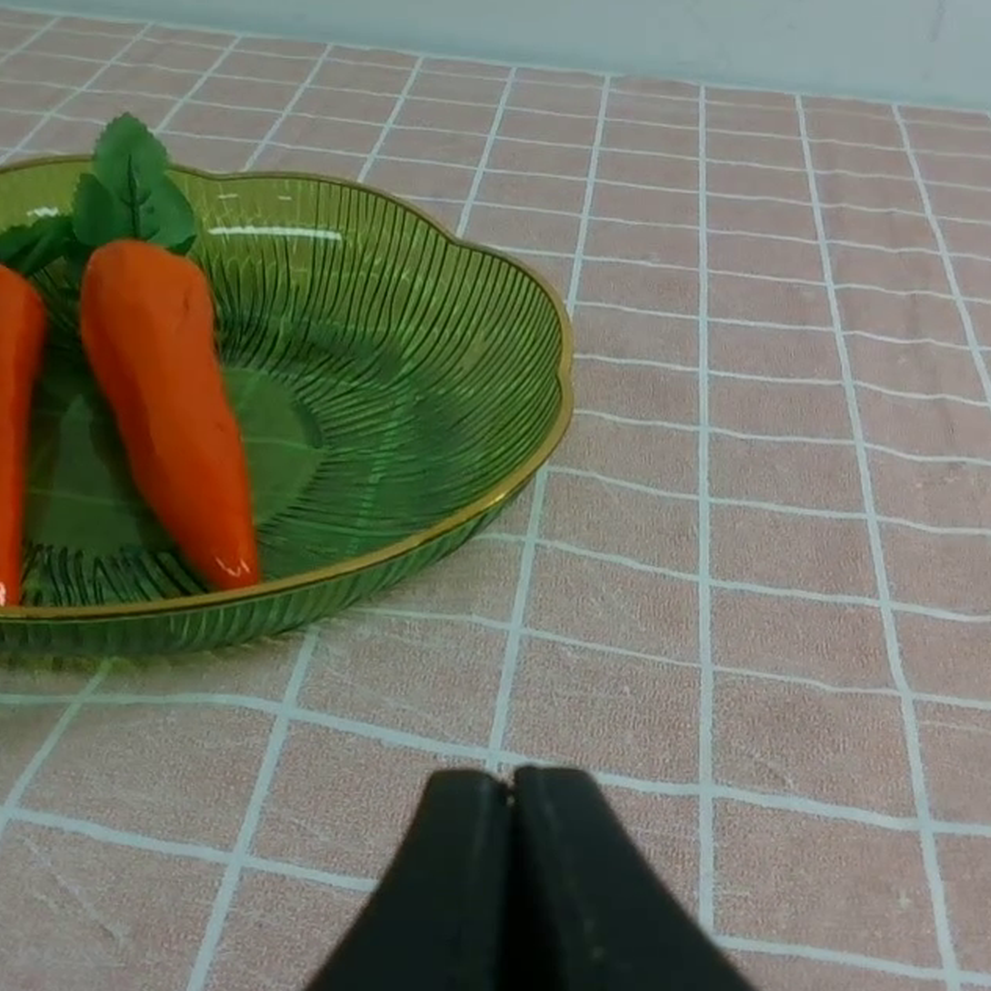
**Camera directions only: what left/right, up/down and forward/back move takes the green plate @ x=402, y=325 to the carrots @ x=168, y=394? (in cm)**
Left: 6.1 cm, down: 2.8 cm and back: 7.1 cm

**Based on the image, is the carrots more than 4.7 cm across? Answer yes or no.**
No

